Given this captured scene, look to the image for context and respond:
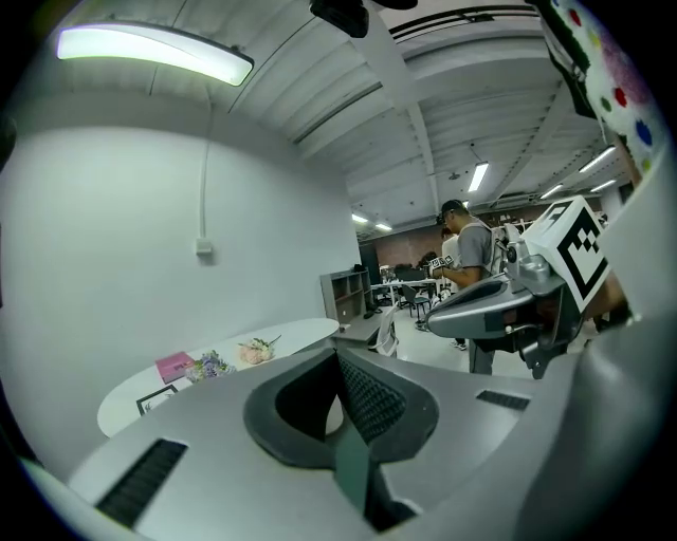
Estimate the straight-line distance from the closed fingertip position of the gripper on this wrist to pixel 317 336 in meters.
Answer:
0.720

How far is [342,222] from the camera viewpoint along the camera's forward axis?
2097mm

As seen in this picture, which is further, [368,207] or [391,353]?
[368,207]

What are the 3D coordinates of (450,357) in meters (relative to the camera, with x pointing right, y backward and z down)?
(1.506, -1.694, 1.167)

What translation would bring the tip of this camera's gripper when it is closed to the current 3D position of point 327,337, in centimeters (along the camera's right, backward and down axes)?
(-5.5, -64.9, 28.5)

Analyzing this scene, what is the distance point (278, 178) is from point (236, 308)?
117.6 centimetres

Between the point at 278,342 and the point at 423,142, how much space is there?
100.06 inches

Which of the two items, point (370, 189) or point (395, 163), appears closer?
point (395, 163)

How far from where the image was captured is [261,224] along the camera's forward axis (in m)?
1.136

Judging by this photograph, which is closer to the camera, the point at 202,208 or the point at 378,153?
the point at 202,208

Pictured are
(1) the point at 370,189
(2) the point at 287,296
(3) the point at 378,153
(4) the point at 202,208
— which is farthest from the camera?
(1) the point at 370,189

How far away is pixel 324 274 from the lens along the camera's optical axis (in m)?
1.663

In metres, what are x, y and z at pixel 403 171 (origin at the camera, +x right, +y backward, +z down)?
(1.228, -2.527, -1.819)

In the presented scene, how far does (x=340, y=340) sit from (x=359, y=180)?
2727 mm

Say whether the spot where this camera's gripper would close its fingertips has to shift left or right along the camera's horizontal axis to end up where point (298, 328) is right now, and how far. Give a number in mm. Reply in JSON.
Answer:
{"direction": "left", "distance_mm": 240}

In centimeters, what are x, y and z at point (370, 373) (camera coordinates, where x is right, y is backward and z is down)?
(1.7, -6.9, 5.0)

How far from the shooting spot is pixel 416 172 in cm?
256.8

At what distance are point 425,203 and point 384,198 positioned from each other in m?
1.597

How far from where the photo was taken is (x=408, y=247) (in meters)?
5.074

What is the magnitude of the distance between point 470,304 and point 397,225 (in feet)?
18.243

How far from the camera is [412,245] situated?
5.021 m

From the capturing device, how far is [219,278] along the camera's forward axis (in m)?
0.850

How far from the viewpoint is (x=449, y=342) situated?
79.97 inches

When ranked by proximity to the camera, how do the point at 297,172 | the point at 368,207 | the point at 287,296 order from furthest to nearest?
the point at 368,207 > the point at 297,172 > the point at 287,296

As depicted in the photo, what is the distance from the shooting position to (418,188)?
3302mm

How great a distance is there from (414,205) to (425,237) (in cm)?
115.8

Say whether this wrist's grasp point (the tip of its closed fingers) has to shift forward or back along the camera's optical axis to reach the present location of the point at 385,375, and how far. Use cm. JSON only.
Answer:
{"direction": "back", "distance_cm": 4.6}
